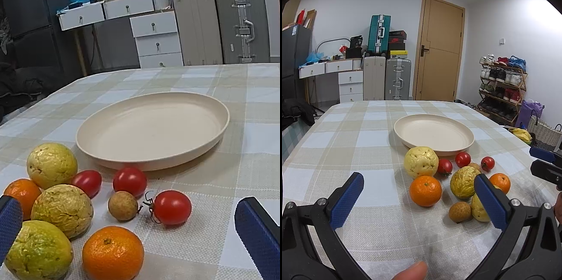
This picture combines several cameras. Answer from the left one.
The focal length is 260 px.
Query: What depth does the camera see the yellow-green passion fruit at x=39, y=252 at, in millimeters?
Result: The camera is 148 millimeters from the yellow-green passion fruit at x=39, y=252.
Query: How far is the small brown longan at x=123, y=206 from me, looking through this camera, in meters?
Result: About 0.213 meters from the camera.
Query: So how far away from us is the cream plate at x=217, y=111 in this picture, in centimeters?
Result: I'd estimate 34.4 centimeters.
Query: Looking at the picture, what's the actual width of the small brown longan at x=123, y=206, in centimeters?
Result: Somewhere near 2.7 centimeters.
